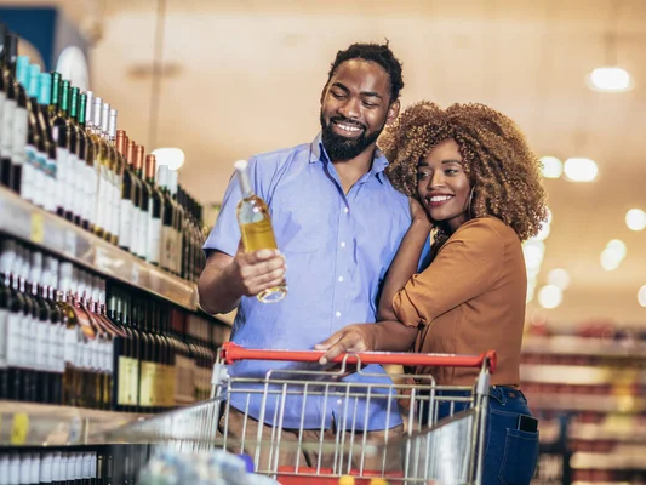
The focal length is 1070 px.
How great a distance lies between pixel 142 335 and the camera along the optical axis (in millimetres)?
3933

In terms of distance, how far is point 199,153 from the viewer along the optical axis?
576 inches

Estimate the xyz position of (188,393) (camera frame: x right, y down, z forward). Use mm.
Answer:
(-601, 674, 4778)

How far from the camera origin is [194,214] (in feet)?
15.8

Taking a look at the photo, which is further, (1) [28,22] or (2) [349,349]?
(1) [28,22]

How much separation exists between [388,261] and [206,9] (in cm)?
687

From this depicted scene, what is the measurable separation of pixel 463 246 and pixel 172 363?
179 cm

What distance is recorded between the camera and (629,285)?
79.4 ft

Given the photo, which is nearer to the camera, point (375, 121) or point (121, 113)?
point (375, 121)

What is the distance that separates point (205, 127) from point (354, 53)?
10.4 metres

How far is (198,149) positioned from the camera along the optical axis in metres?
14.4

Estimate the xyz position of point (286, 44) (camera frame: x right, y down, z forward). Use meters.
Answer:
(-0.35, -1.92, 10.35)

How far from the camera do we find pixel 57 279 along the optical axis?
10.1 feet

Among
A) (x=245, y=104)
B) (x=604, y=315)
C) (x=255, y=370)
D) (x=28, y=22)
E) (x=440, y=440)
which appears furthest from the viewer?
(x=604, y=315)

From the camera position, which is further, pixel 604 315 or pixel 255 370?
pixel 604 315

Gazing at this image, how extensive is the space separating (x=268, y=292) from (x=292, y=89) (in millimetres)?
9159

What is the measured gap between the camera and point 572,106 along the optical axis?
39.5ft

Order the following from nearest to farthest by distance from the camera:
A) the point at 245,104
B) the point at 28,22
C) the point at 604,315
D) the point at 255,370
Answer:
the point at 255,370 < the point at 28,22 < the point at 245,104 < the point at 604,315

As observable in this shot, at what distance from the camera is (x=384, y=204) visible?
10.5ft

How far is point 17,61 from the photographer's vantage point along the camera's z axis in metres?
2.84

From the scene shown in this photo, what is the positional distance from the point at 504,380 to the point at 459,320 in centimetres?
21

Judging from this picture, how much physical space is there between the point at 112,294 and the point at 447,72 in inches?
315

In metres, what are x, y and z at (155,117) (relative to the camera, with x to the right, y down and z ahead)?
(-2.03, -1.53, 13.00)
